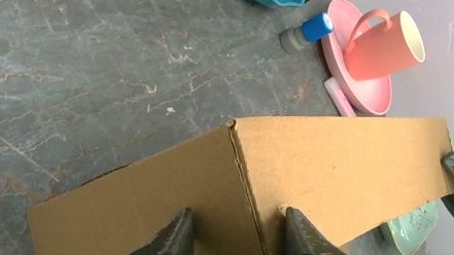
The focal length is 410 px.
<question>Give me the range from the camera to the box seen at (355, 174).
Options: 18.9cm | 9.5cm | 75.8cm | 37.9cm</question>
<answer>18.9cm</answer>
<question>Would a move to the left bring the gripper in line with the box seen at (355, 174)?
Options: No | Yes</question>
<answer>No</answer>
